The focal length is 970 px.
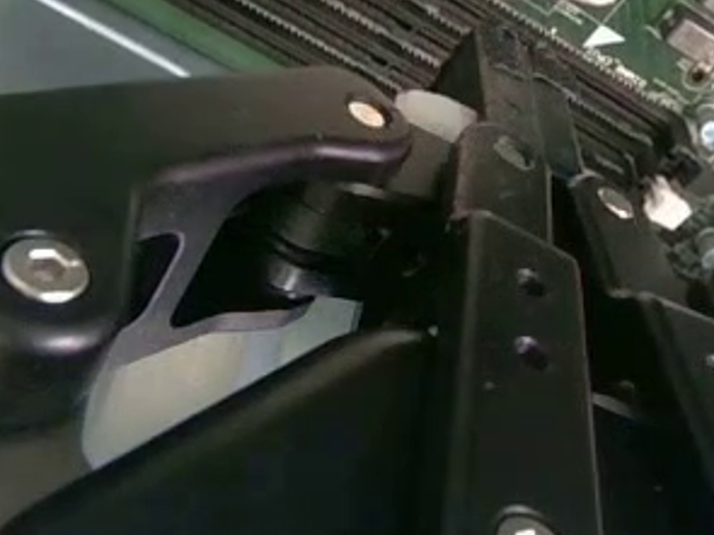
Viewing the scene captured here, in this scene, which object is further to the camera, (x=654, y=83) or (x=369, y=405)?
(x=654, y=83)

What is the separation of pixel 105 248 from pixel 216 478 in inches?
0.80

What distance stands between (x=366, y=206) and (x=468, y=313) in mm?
27

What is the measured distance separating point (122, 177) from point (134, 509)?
0.030 m

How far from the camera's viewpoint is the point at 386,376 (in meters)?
0.084

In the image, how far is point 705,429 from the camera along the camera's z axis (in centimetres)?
8.3

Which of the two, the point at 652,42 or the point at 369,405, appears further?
the point at 652,42

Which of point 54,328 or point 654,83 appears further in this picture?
point 654,83

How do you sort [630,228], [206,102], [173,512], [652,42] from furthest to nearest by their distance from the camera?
1. [652,42]
2. [630,228]
3. [206,102]
4. [173,512]

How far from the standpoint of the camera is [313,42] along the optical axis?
20.5cm

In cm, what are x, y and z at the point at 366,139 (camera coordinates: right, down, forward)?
(0.1, -1.4, 10.5)

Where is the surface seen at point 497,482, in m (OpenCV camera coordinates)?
(0.010, 0.015, 0.069)

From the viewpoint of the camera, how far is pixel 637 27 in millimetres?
196

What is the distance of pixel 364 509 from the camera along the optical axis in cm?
7.1

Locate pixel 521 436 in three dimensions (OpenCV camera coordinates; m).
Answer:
(0.012, 0.013, 0.074)

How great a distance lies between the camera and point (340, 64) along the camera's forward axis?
208 mm

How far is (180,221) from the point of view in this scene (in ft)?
0.300

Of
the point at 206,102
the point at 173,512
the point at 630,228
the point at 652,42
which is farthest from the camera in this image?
the point at 652,42

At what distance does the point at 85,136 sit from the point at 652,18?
144mm

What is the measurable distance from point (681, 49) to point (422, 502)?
150mm

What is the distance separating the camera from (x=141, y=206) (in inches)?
3.28

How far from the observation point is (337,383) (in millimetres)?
81
